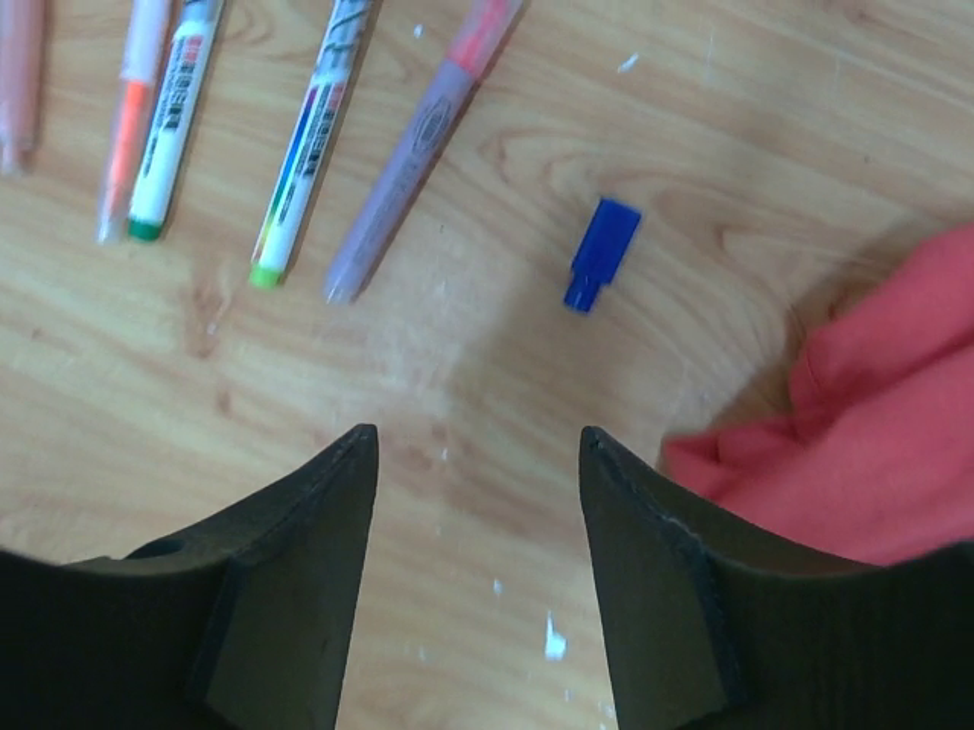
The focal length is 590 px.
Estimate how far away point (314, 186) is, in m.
0.192
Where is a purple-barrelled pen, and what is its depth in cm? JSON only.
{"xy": [481, 34], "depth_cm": 17.0}
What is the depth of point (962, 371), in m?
0.149
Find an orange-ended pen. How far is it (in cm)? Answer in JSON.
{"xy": [124, 160], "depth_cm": 19.4}
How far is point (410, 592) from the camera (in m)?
0.212
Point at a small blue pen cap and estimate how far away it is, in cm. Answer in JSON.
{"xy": [611, 234], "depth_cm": 17.2}
